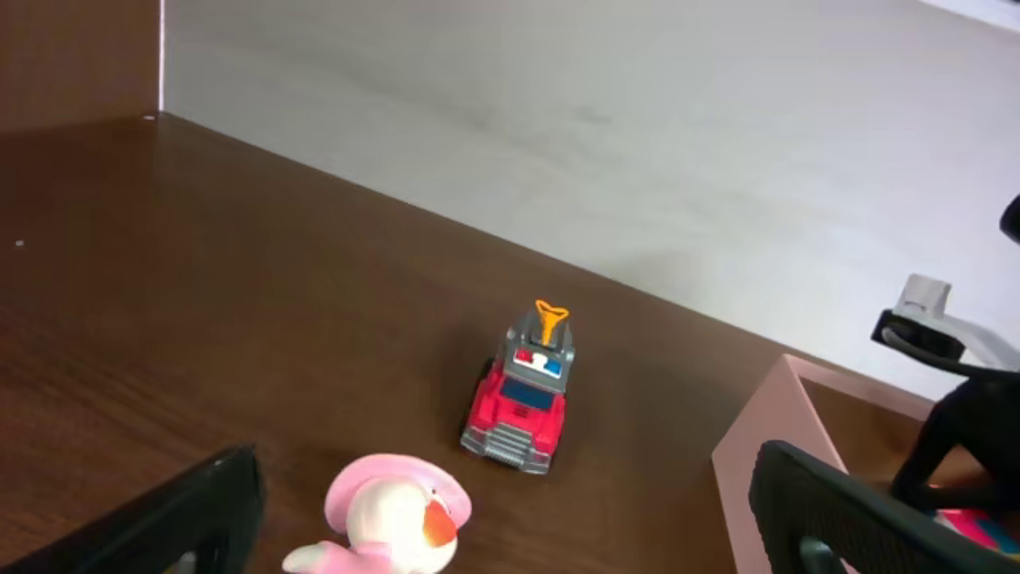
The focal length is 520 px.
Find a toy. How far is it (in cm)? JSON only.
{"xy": [518, 407], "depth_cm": 31.2}
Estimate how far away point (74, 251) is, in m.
0.377
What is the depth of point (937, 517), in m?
0.323
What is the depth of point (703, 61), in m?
0.518
